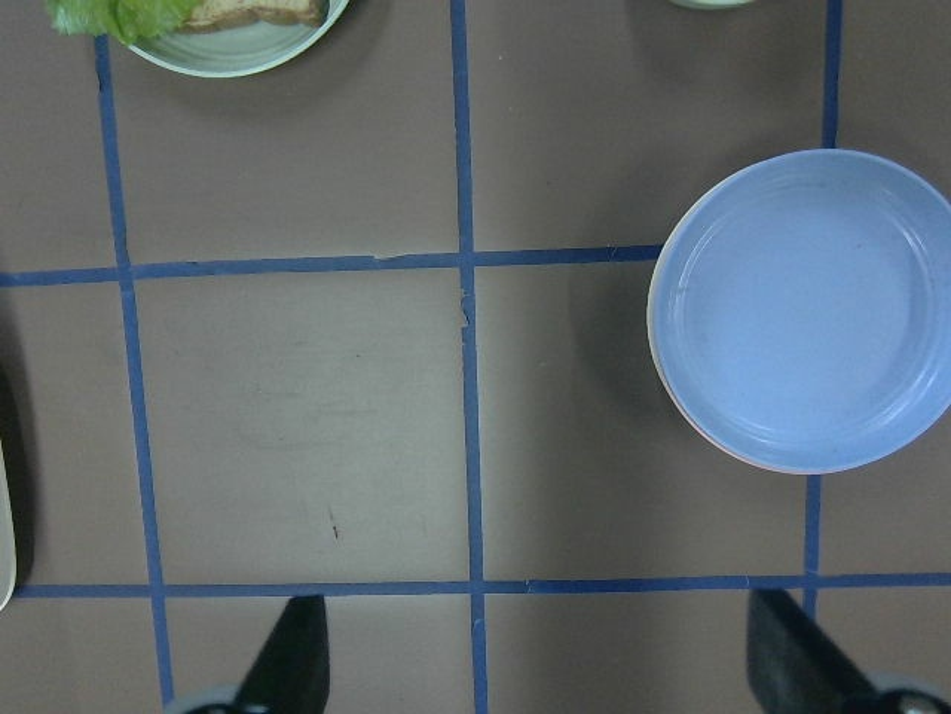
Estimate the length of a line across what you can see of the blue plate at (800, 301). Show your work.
Actual size ≈ 20.8 cm
Edge pixels: (799, 152), (799, 472)
Size in pixels = 472 - 152 = 320 px
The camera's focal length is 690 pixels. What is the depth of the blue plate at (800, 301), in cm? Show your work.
Distance from the camera = focal length × actual size / size in pixels = 690 × 20.8 / 320 = 44.9 cm
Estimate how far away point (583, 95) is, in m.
0.457
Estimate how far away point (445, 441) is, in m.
0.495
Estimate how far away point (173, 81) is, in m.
0.467
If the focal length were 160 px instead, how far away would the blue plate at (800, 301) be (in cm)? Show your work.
Distance from the camera = focal length × actual size / size in pixels = 160 × 20.8 / 320 = 10.4 cm
